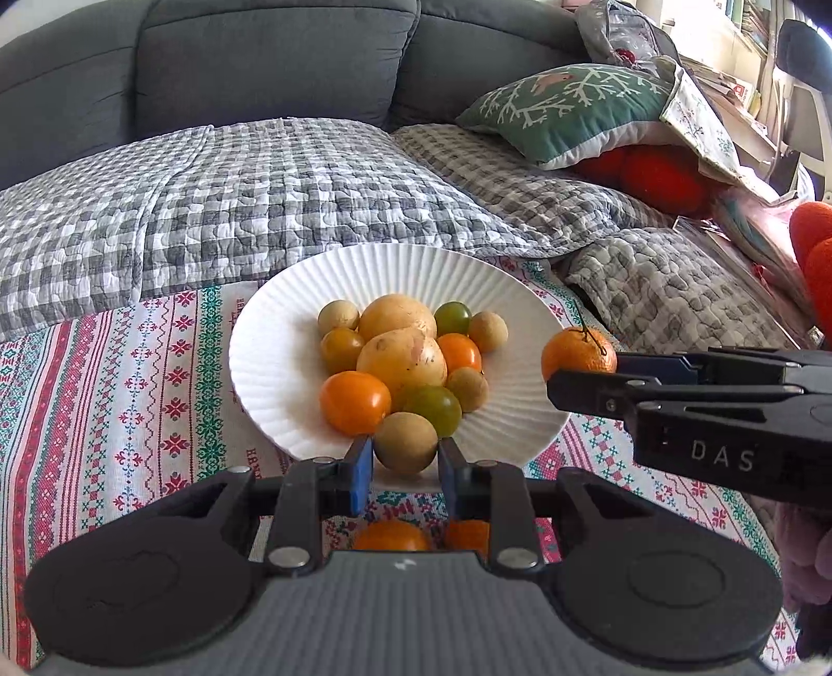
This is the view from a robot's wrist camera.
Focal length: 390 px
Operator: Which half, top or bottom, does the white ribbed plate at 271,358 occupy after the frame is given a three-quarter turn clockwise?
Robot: bottom
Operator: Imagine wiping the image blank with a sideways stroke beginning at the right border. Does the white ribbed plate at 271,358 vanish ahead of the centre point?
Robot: no
